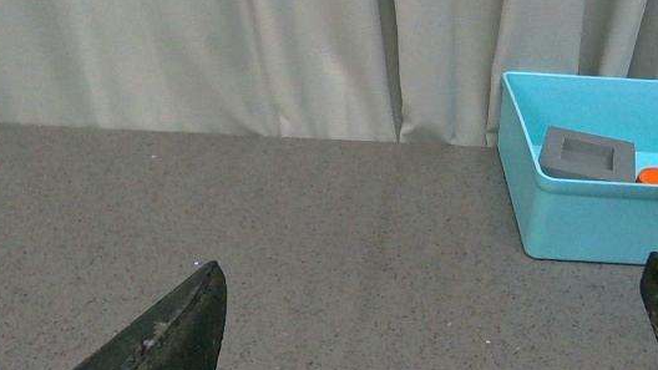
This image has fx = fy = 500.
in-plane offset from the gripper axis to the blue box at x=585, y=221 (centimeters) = right: 17.7, down: 19.1
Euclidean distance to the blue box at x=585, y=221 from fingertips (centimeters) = 39.4
